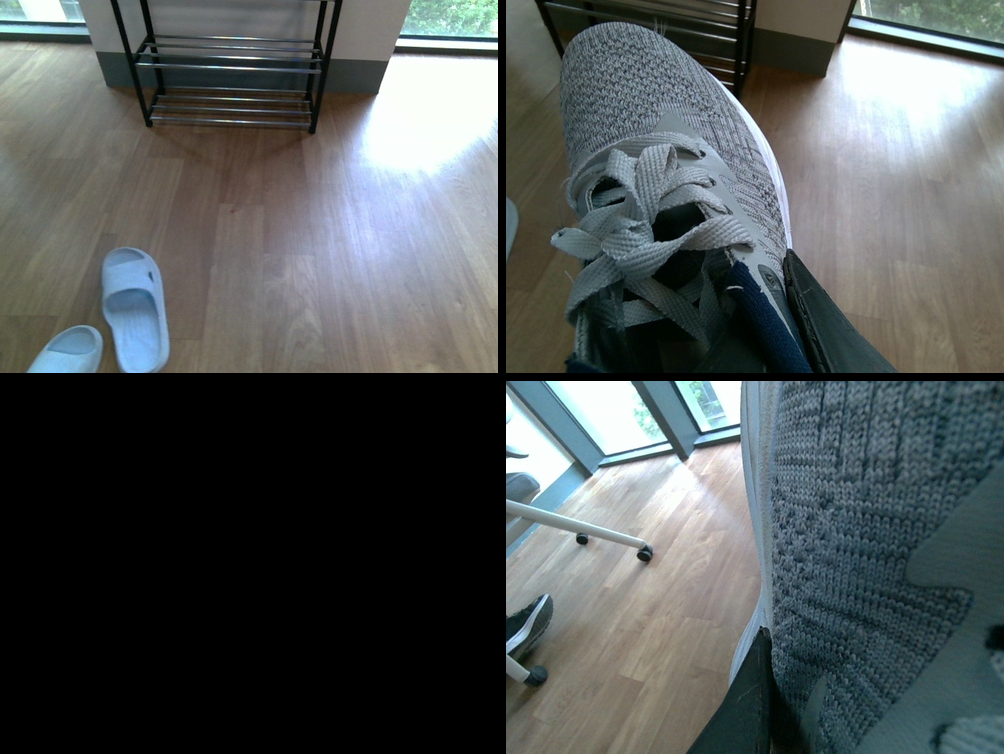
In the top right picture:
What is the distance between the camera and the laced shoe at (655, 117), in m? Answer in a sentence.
From the viewpoint of this photo, the laced shoe at (655, 117) is 0.129 m away.
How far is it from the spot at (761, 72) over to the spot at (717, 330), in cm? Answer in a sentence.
The distance separating the spot at (761, 72) and the spot at (717, 330) is roughly 100.9 cm.
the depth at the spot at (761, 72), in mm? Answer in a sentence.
Along the camera's viewing axis, the spot at (761, 72) is 998 mm out.
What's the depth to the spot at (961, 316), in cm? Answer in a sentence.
From the lens, the spot at (961, 316) is about 61.3 cm away.
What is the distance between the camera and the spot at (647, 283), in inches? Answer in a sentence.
Relative to the camera, the spot at (647, 283) sits at a depth of 3.3 in.
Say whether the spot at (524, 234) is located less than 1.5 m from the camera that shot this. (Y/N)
Y
